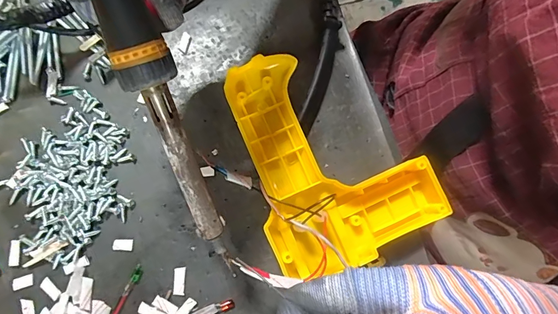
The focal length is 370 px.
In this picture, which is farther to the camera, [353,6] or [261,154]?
[353,6]

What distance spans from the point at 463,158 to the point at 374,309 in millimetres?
216

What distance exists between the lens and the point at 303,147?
243 millimetres

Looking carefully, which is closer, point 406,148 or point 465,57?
point 465,57

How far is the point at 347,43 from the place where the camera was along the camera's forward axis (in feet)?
0.976

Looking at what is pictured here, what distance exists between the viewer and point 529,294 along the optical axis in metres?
0.157

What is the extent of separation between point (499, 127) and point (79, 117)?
310 millimetres

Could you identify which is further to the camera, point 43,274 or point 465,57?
point 465,57

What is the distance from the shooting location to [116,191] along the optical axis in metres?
0.267

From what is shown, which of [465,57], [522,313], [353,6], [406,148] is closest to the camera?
[522,313]

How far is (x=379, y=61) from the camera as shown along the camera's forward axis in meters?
0.432

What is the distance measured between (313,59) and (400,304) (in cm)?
19.8

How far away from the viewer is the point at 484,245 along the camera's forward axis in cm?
36.4

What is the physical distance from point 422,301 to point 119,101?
250 mm

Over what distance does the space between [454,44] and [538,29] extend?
0.480 ft

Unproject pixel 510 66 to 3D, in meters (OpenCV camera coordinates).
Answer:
(0.146, -0.057, 0.232)

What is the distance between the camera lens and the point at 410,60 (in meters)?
0.403

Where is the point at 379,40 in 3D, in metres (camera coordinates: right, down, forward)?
(0.122, -0.141, 0.446)

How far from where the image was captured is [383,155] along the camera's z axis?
278 mm

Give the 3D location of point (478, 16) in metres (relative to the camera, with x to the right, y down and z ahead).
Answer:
(0.182, -0.127, 0.334)

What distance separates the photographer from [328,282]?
0.560ft

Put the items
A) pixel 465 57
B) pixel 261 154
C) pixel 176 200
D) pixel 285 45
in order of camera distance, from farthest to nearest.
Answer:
pixel 465 57, pixel 285 45, pixel 176 200, pixel 261 154

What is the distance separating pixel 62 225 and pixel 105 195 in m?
0.034
